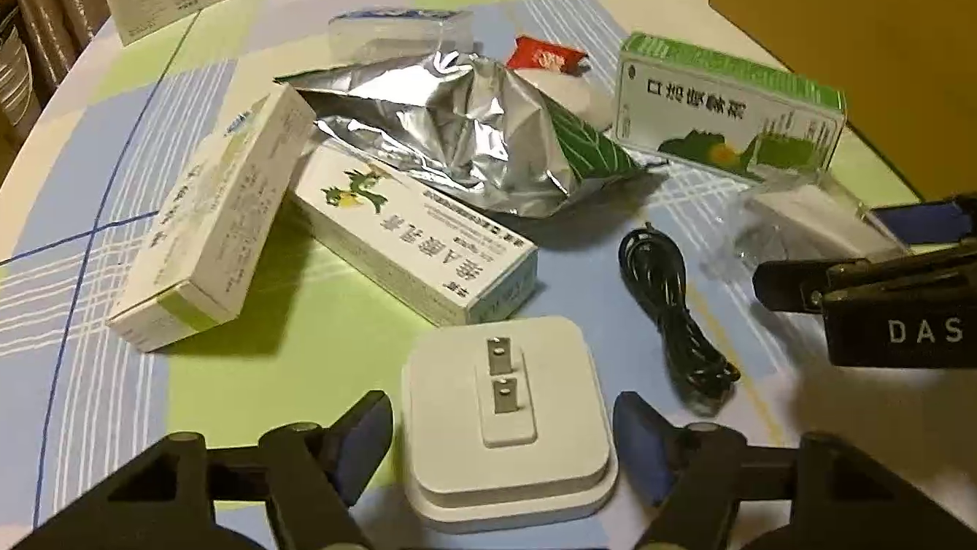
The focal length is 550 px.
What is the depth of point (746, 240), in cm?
19.8
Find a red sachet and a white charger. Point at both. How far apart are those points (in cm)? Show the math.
Red sachet: at (533, 53), depth ≈ 29.6 cm
White charger: at (508, 432), depth ≈ 13.9 cm
Difference in the image plane ≈ 16.8 cm
Depth difference = 29.6 - 13.9 = 15.7 cm
Distance = √(difference in the image plane² + depth difference²) = √(16.8² + 15.7²) = 23.0 cm
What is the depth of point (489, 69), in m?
0.24
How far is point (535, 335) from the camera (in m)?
0.16
